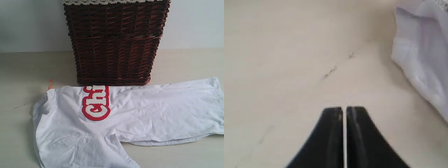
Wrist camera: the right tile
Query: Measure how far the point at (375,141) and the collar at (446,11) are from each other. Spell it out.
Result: Twenty centimetres
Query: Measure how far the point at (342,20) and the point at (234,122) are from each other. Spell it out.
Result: Fourteen centimetres
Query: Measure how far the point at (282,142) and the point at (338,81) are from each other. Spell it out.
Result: Seven centimetres
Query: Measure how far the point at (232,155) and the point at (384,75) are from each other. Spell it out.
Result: Fourteen centimetres
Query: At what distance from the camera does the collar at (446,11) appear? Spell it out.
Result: Twenty-seven centimetres
